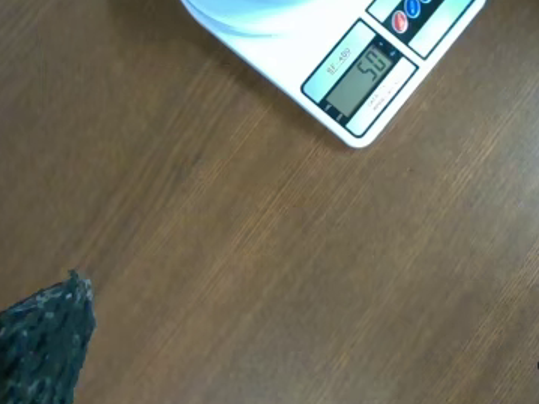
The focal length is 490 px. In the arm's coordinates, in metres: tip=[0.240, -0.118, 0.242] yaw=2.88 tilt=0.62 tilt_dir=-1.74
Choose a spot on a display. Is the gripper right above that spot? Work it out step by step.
Display: at (364, 75)
Spot straight below the gripper: (347, 248)
Gap right in the image ~ 0.011 m
Gap up in the image ~ 0.120 m
Image right, in the arm's axes = (cos(yaw), sin(yaw)) = (cos(2.88), sin(2.88)) = (-0.966, 0.259)
Image up, in the arm's axes = (-sin(yaw), cos(yaw)) = (-0.259, -0.966)
Move = gap right * image right + gap up * image up = 0.011 * (-0.966, 0.259) + 0.120 * (-0.259, -0.966) = (-0.042, -0.113) m
Target = tip + move = (0.240, -0.118) + (-0.042, -0.113) = (0.198, -0.231) m
Distance to move = sqrt((-0.042)**2 + (-0.113)**2) = 0.121 m
Lined up (within 0.02 m)? 0.121 >= 0.02, so no
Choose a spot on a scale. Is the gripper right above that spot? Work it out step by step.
Scale: at (347, 48)
Spot straight below the gripper: (347, 248)
Gap right in the image ~ -0.001 m
Gap up in the image ~ 0.138 m
Image right, in the arm's axes = (cos(yaw), sin(yaw)) = (cos(2.88), sin(2.88)) = (-0.966, 0.259)
Image up, in the arm's axes = (-sin(yaw), cos(yaw)) = (-0.259, -0.966)
Move = gap right * image right + gap up * image up = -0.001 * (-0.966, 0.259) + 0.138 * (-0.259, -0.966) = (-0.035, -0.134) m
Target = tip + move = (0.240, -0.118) + (-0.035, -0.134) = (0.205, -0.252) m
Distance to move = sqrt((-0.035)**2 + (-0.134)**2) = 0.138 m
Lined up (within 0.02 m)? 0.138 >= 0.02, so no
